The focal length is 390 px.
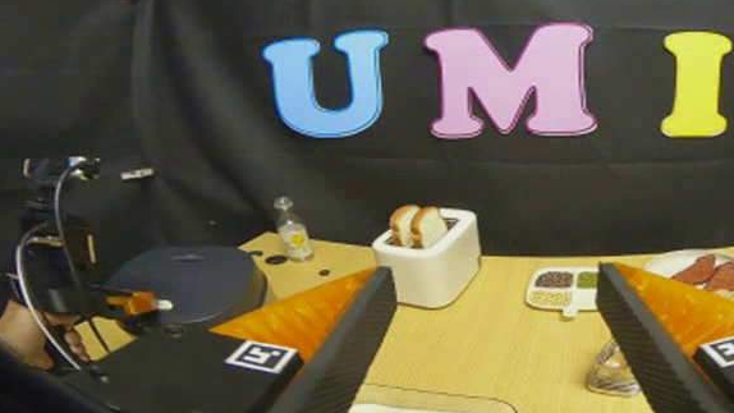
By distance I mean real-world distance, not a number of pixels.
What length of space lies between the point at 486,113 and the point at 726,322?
741 mm

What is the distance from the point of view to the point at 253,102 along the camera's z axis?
98.1 cm

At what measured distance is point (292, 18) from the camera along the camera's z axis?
0.840 meters

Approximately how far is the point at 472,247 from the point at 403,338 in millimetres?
241

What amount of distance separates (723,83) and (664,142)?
0.681 feet

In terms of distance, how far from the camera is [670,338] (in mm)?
71

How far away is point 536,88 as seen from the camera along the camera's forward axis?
0.676m

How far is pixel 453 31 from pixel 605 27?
0.314m

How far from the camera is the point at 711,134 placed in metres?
0.551

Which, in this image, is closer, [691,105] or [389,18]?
[691,105]

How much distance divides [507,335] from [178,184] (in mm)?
982

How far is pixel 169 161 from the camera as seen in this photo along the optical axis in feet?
3.370

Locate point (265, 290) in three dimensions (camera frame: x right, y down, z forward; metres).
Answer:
(-0.175, 0.159, 0.597)

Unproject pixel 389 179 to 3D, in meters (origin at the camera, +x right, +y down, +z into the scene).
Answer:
(0.053, -0.071, 0.905)

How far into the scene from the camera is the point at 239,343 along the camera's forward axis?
3.66 inches

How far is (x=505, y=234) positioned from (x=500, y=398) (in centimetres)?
50.2

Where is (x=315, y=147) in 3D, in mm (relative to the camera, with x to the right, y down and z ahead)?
(-133, -159, 957)

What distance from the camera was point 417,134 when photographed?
82.8 cm

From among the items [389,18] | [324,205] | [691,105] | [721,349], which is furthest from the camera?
[324,205]

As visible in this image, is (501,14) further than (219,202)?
No

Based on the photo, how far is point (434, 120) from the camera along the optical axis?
0.797m

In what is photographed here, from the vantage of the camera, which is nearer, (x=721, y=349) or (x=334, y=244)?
(x=721, y=349)

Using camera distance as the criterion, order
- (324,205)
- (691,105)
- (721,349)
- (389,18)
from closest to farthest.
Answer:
(721,349) → (691,105) → (389,18) → (324,205)
